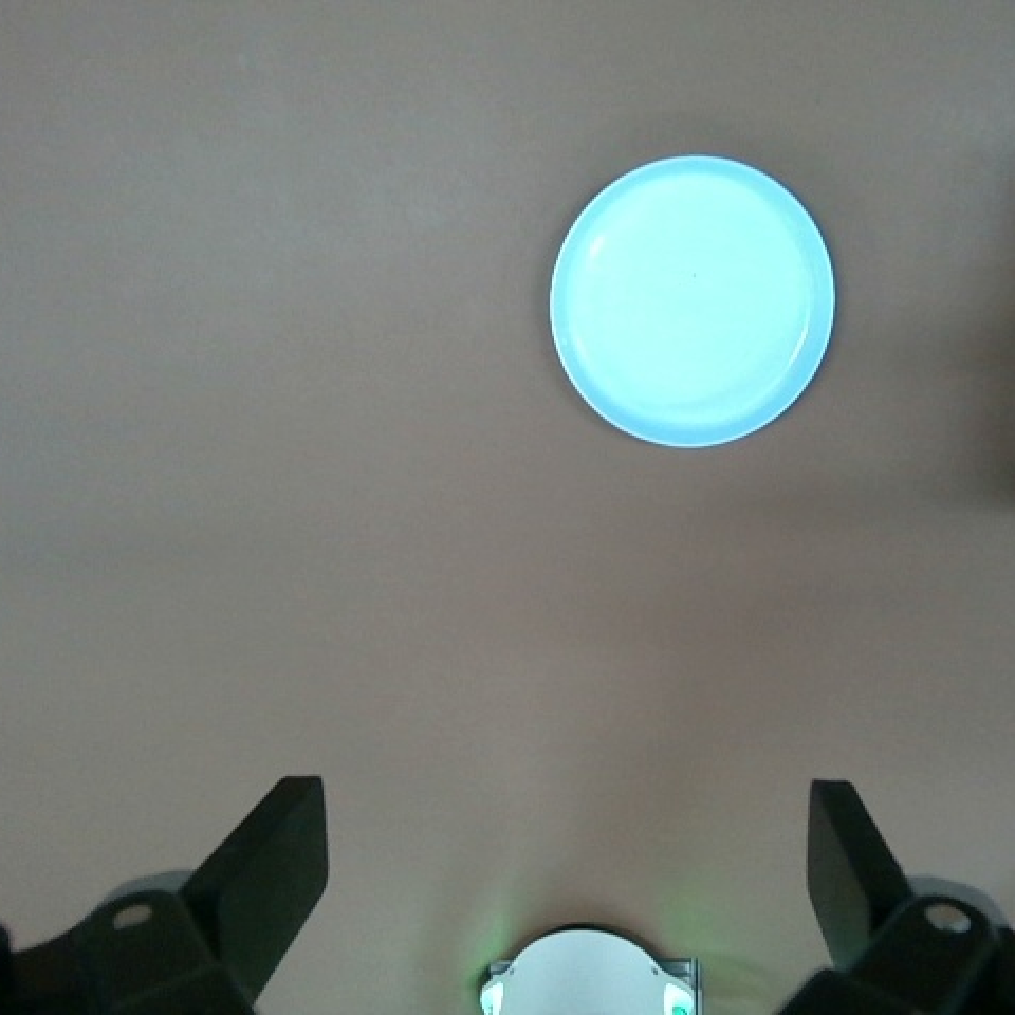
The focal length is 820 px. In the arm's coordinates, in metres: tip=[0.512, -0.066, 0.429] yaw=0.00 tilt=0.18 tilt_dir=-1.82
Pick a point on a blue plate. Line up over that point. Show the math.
Blue plate: at (692, 290)
Spot straight below the gripper: (629, 444)
Offset right in the image ≈ 0.044 m
Offset up in the image ≈ 0.105 m
Image right, in the arm's axes = (cos(yaw), sin(yaw)) = (cos(0.00), sin(0.00)) = (1.000, 0.000)
Image up, in the arm's axes = (-sin(yaw), cos(yaw)) = (0.000, 1.000)
Move = offset right * image right + offset up * image up = 0.044 * (1.000, 0.000) + 0.105 * (0.000, 1.000) = (0.044, 0.105) m
Goal = tip + move = (0.512, -0.066) + (0.044, 0.105) = (0.556, 0.039) m
Distance to move = sqrt(0.044^2 + 0.105^2) = 0.114 m
Lined up to begin with (within 0.02 m)? 0.114 >= 0.02, so no
